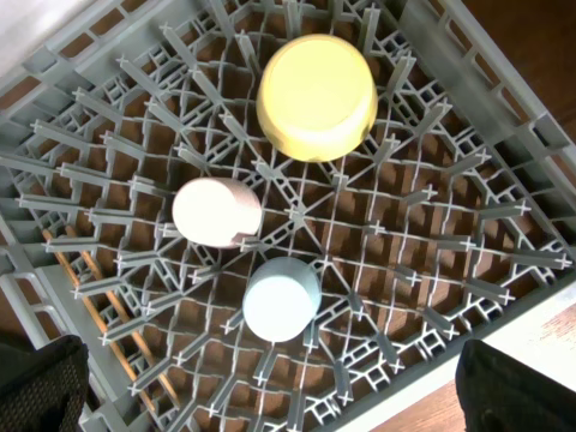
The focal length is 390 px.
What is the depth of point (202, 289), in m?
0.435
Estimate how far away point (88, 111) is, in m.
0.456
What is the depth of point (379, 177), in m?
0.423
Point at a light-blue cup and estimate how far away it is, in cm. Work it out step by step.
Pixel: (282, 295)
Edges: (248, 288), (317, 311)
Size in pixels = √((317 - 248)² + (311 - 288)²) = 73 px
Actual size ≈ 6.2 cm
Distance = focal length × actual size / size in pixels = 390 × 6.2 / 73 = 33.1 cm
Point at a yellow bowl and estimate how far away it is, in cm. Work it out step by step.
Pixel: (317, 96)
Edges: (317, 35), (317, 161)
Size in pixels = 161 - 35 = 126 px
Actual size ≈ 11.3 cm
Distance = focal length × actual size / size in pixels = 390 × 11.3 / 126 = 35.0 cm
